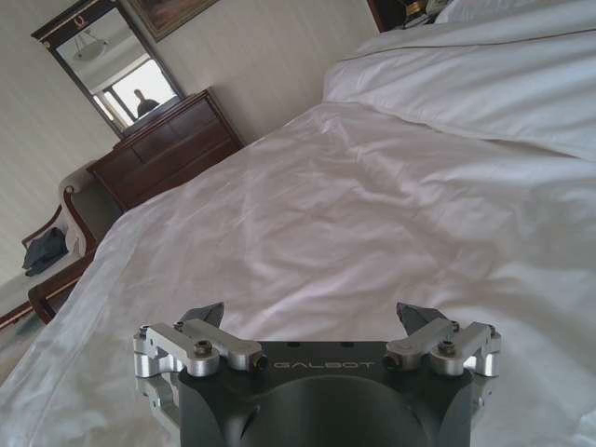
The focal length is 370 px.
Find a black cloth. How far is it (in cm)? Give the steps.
Position in the image: (47, 249)
Opposite edges: (22, 266), (64, 238)
Apparent size = sqrt((64 - 22)^2 + (266 - 238)^2) = 50 px
Actual size: about 42.1 cm
Distance from the camera = focal length * actual size / apparent size = 370 * 42.1 / 50 = 311.5 cm
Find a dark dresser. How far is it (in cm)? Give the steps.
Position in the image: (187, 140)
Opposite edges: (108, 191), (224, 116)
Apparent size = sqrt((224 - 108)^2 + (191 - 116)^2) = 138 px
Actual size: about 112.2 cm
Distance from the camera = focal length * actual size / apparent size = 370 * 112.2 / 138 = 300.8 cm
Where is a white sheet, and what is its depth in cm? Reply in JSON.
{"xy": [358, 209], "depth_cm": 62.6}
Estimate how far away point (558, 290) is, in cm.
31.1
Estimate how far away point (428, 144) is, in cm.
67.5
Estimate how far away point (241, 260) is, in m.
0.689
